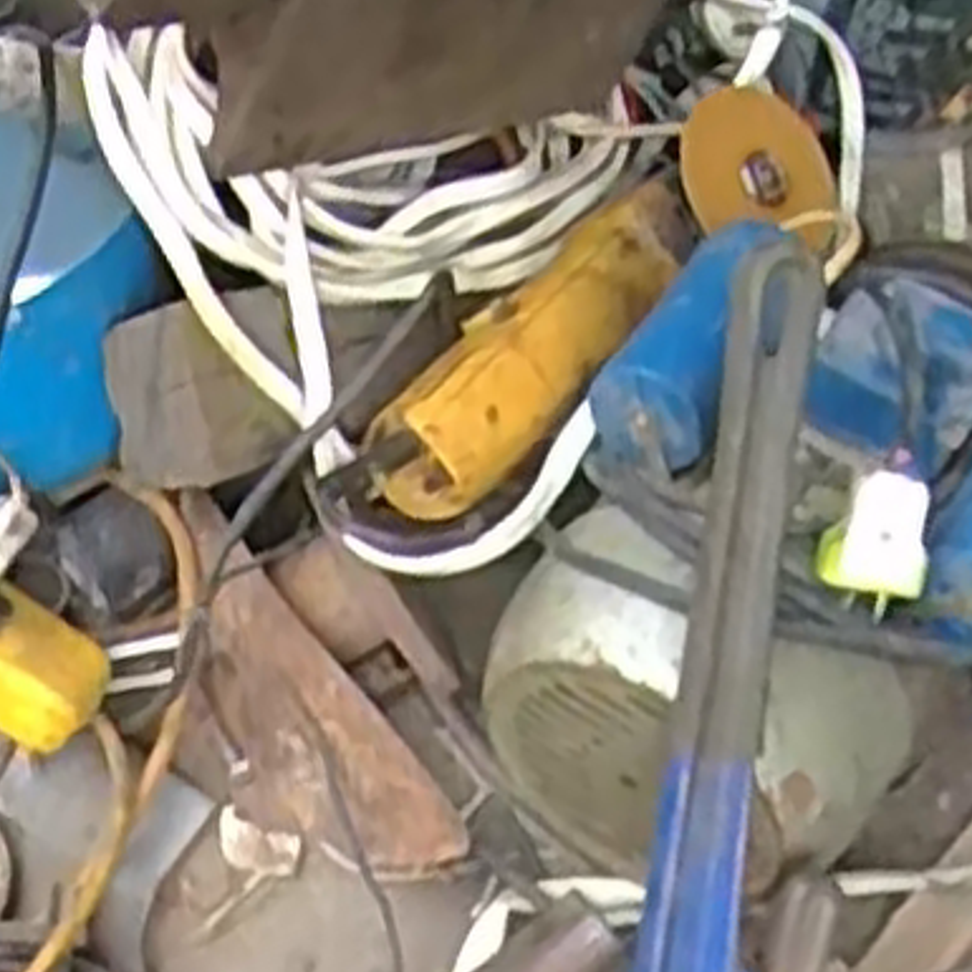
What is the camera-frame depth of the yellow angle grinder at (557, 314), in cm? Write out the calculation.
Edges: (331, 500), (815, 128)
Actual size across the view ≈ 28.3 cm
Apparent size = √((815 - 331)² + (500 - 128)²) = 610 px
Focal length ≈ 1730 px
Depth = focal length × actual size / apparent size = 1730 × 28.3 / 610 = 80.3 cm
